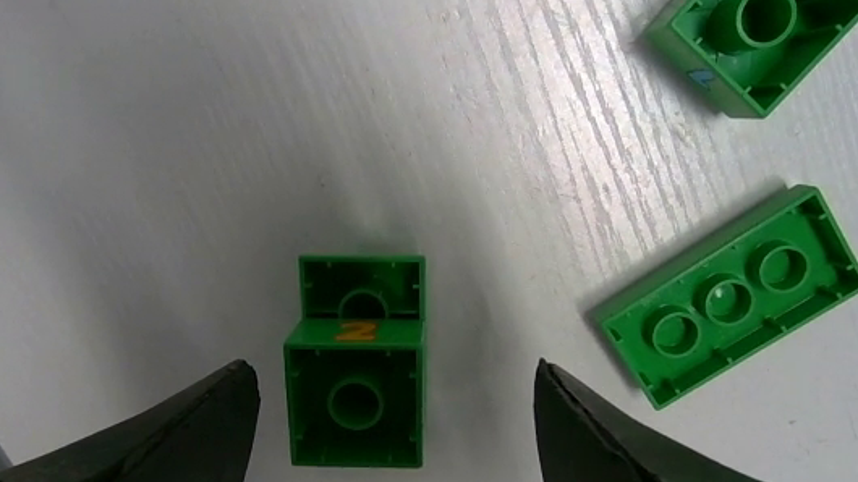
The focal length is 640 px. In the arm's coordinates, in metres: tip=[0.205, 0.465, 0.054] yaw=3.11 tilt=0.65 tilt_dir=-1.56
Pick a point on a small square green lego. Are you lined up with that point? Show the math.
Small square green lego: at (768, 5)
Going straight down, the gripper lands at: (394, 377)
Error right in the picture ≈ 0.084 m
Error up in the picture ≈ 0.086 m
Picture right, in the arm's axes = (cos(yaw), sin(yaw)) = (cos(3.11), sin(3.11)) = (-1.000, 0.032)
Picture up, in the arm's axes = (-sin(yaw), cos(yaw)) = (-0.032, -1.000)
Move = error right × picture right + error up × picture up = 0.084 × (-1.000, 0.032) + 0.086 × (-0.032, -1.000) = (-0.087, -0.083) m
Target = tip + move = (0.205, 0.465) + (-0.087, -0.083) = (0.118, 0.382) m
Length of the move = √((-0.087)² + (-0.083)²) = 0.120 m
Lined up (within 0.02 m)? 0.120 ≥ 0.02, so no
